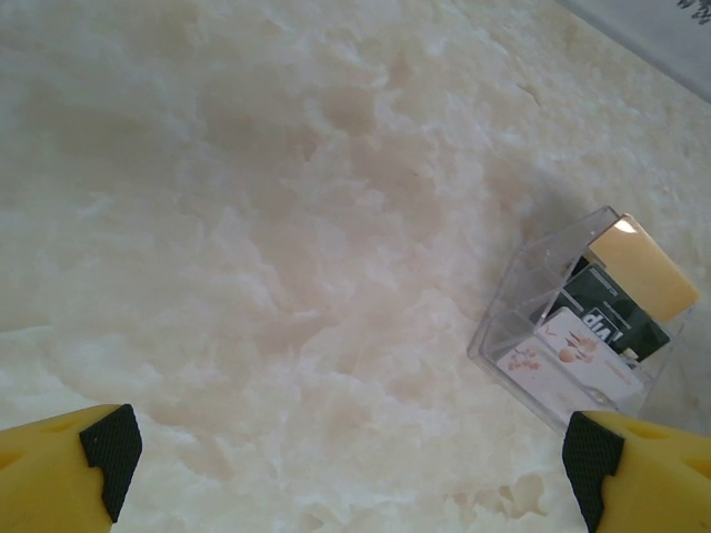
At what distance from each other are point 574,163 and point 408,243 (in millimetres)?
195

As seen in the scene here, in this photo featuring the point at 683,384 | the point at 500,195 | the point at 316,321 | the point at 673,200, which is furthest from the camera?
the point at 673,200

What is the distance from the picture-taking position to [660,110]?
45.1cm

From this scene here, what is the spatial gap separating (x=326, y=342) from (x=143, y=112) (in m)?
0.156

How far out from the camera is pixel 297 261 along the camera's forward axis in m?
0.247

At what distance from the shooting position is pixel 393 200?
0.283 m

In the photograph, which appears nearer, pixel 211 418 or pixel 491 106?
pixel 211 418

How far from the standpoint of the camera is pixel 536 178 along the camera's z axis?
0.347m

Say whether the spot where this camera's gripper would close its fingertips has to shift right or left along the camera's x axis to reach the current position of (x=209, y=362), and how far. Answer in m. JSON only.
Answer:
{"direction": "left", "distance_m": 0.070}

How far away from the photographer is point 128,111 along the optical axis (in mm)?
222

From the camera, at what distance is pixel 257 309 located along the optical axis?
0.763 feet

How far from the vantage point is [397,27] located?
1.024 ft

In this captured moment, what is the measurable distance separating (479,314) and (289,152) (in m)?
0.163

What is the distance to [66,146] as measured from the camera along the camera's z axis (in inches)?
8.15

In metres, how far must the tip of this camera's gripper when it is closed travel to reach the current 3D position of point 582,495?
0.048

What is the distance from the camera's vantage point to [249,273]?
0.769 feet

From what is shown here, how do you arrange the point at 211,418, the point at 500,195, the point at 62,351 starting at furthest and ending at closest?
1. the point at 500,195
2. the point at 211,418
3. the point at 62,351

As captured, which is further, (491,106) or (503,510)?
(491,106)

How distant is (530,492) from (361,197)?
225 mm

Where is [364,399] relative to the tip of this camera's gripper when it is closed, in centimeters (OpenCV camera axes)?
(0.9, 3.9, 15.6)

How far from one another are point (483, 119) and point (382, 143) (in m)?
0.099

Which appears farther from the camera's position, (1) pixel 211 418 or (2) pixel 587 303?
(2) pixel 587 303

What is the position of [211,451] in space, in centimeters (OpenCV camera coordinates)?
(-6.6, 8.8, 21.0)

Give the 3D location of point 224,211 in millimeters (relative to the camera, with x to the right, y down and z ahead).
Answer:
(-66, -31, 234)

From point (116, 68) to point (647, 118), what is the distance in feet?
1.563

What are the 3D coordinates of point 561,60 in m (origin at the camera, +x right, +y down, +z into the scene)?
(0.193, -0.190, 0.391)

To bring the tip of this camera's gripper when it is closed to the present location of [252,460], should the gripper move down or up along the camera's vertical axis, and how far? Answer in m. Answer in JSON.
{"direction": "down", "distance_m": 0.061}
